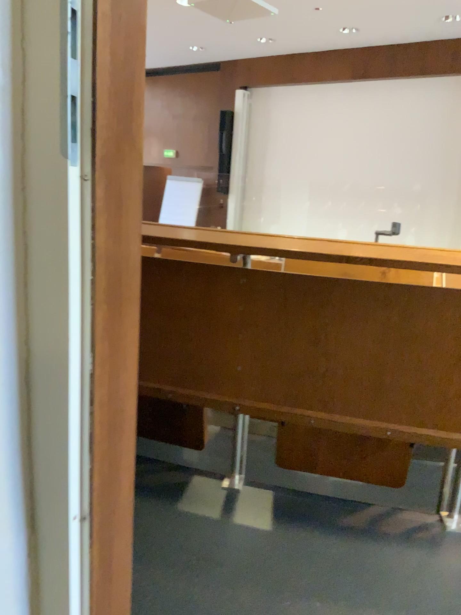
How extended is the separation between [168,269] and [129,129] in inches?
36.3

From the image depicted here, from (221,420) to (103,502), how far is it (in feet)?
4.39

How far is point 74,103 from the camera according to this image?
0.49 metres

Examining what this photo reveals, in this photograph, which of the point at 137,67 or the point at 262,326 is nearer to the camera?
the point at 137,67

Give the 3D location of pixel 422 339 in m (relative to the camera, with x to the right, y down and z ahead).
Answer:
(0.51, 0.10, 1.36)

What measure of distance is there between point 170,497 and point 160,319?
0.52m

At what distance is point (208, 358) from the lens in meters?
1.53

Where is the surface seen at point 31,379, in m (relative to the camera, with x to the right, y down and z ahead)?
(-0.21, 0.08, 0.55)

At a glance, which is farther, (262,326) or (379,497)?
(379,497)

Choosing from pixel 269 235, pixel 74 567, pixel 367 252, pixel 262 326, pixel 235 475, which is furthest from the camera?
pixel 235 475

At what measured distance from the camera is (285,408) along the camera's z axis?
1.50 metres

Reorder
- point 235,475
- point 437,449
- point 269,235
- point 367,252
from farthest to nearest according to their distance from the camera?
1. point 437,449
2. point 235,475
3. point 269,235
4. point 367,252

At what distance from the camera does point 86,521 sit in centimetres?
61

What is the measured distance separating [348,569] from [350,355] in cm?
54

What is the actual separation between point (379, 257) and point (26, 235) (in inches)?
34.6

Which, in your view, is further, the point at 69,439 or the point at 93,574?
the point at 93,574

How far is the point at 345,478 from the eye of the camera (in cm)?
169

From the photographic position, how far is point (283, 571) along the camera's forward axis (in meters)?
1.24

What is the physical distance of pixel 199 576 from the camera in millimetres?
1200

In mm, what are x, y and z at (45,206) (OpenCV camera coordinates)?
(-182, -93, 506)

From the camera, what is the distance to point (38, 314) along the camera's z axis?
0.53 meters

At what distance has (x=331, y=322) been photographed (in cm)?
140

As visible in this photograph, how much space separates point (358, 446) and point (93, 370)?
1.22 metres
